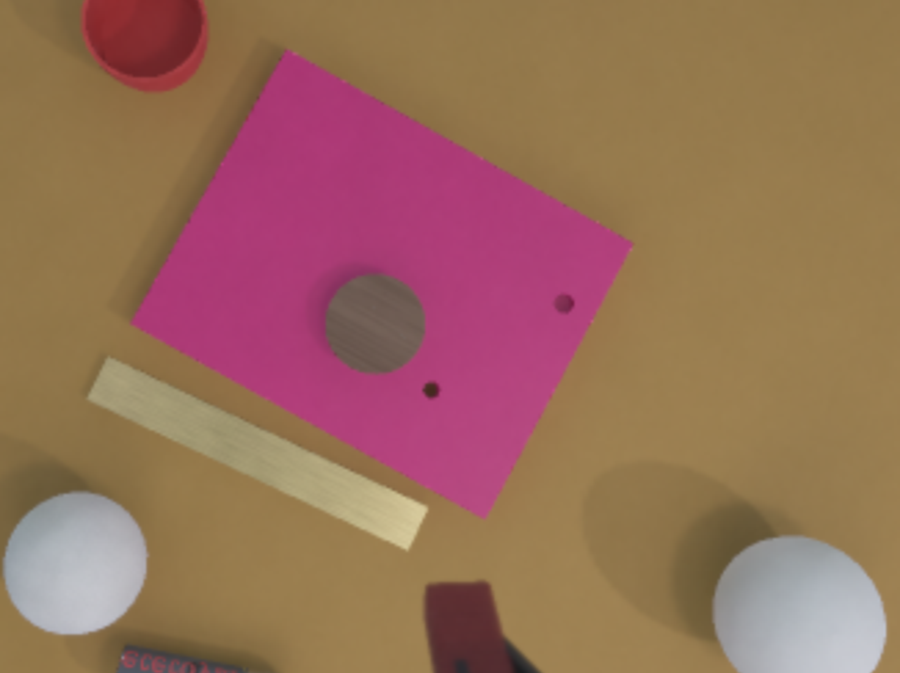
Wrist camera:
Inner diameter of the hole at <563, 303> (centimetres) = 1
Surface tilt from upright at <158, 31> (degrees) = 90
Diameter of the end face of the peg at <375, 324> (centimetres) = 4
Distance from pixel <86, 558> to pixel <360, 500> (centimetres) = 12
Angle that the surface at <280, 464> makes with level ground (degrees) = 0
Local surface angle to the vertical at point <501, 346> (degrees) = 90
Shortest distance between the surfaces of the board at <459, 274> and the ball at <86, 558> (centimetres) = 7
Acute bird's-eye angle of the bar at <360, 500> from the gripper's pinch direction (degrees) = 27
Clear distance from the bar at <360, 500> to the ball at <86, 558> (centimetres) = 4
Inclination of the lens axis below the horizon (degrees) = 82
